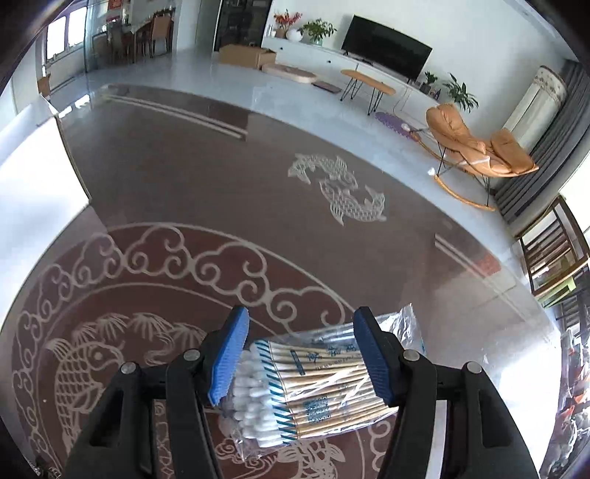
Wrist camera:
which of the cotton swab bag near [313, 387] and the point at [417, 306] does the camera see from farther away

The point at [417, 306]

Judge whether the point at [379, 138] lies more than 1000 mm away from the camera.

Yes

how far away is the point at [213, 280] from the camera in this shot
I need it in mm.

Approx. 148 mm

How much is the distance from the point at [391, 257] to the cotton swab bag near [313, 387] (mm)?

Approx. 136 mm

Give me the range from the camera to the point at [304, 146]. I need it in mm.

Approx. 258 mm

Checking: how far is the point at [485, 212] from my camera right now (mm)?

Approx. 1392 mm

